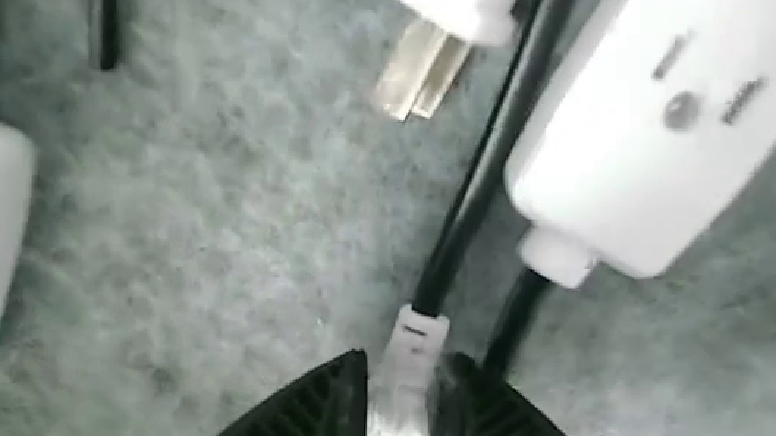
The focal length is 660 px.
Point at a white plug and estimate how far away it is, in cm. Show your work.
Pixel: (725, 22)
Edge pixels: (581, 32), (755, 172)
Apparent size = √((755 − 581)² + (172 − 32)²) = 223 px
Physical size ≈ 3.4 cm
Distance = focal length × physical size ÷ apparent size = 660 × 3.4 ÷ 223 = 10.1 cm
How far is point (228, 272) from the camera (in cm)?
13.6
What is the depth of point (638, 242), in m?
0.107
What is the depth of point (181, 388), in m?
0.147
